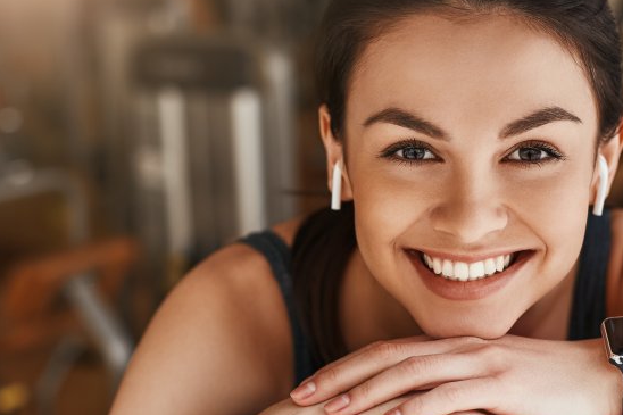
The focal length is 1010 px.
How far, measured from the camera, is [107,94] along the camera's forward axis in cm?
514

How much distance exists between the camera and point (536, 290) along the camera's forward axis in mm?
940

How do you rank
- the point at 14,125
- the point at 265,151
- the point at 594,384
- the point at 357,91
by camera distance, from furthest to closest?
the point at 14,125 > the point at 265,151 > the point at 357,91 > the point at 594,384

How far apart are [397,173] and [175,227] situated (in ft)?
9.66

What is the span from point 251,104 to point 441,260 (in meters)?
2.62

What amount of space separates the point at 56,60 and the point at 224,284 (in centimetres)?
498

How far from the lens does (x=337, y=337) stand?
1.17 metres

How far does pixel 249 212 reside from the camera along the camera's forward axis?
11.6 feet

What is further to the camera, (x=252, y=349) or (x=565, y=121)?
(x=252, y=349)

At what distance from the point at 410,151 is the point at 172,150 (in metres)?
2.93

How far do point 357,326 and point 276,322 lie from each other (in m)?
0.10

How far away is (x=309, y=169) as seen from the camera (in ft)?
19.1

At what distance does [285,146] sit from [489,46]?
268 cm

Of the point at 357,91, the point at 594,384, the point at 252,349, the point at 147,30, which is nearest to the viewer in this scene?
the point at 594,384

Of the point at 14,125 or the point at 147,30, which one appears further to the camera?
the point at 14,125

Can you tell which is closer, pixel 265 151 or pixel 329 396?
pixel 329 396

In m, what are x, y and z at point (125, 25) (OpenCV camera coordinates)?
(-0.84, -0.83, 4.65)

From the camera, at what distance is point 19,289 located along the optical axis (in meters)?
2.77

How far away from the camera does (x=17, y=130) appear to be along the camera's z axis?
5646 mm

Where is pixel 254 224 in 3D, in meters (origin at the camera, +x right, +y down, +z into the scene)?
(-0.20, 0.06, 3.51)

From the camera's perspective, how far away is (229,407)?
1.09m

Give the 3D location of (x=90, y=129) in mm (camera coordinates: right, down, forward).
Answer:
(-1351, -479, 6241)

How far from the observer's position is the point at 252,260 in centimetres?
117
